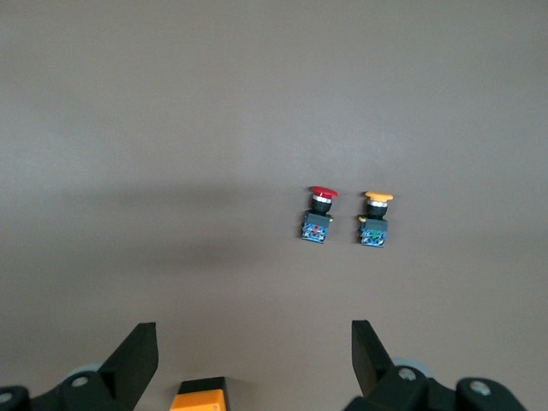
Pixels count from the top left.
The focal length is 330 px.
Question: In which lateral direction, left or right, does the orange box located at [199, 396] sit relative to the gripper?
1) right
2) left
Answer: 2

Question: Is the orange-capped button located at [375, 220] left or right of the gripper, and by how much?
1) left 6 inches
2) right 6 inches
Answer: 2

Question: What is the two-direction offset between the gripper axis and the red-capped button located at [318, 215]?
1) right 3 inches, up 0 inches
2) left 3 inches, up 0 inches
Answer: 1

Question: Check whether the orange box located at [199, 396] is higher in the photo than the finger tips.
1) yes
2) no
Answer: 2

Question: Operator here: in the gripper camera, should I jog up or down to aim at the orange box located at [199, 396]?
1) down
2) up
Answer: 1

